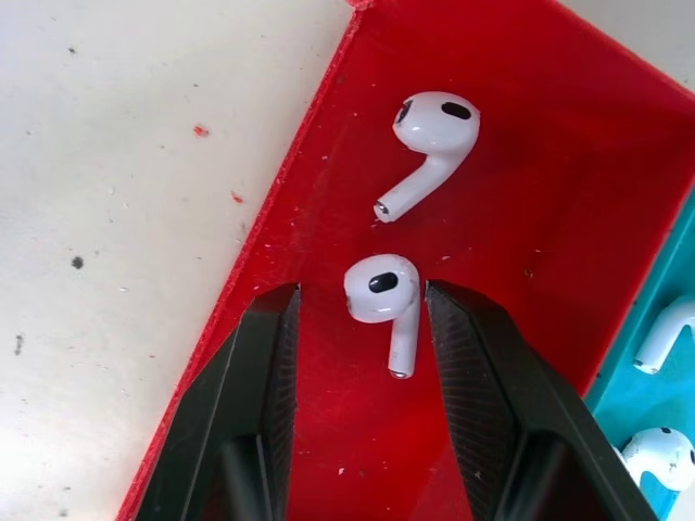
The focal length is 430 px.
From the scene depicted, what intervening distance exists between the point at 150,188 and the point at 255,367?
66 mm

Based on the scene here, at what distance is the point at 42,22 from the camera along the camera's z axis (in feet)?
0.334

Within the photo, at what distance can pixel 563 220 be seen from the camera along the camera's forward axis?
12.2 cm

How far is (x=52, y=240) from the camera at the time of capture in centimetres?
10.7

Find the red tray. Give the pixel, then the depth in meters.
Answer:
[542,250], 0.123 meters

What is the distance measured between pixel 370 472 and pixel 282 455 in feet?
0.192

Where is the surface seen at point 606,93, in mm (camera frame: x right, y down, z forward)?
(62, -39, 99)

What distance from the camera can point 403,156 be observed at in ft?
0.371

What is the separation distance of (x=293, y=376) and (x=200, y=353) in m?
0.045

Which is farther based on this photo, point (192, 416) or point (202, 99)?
point (202, 99)

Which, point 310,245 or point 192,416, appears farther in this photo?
point 310,245

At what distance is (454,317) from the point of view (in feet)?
0.267

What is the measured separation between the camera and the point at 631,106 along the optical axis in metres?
0.100

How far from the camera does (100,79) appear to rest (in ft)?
0.345

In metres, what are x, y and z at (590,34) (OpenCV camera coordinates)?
(0.050, -0.045, 0.085)

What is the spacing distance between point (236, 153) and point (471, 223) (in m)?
0.066

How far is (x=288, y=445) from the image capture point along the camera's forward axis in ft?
0.233
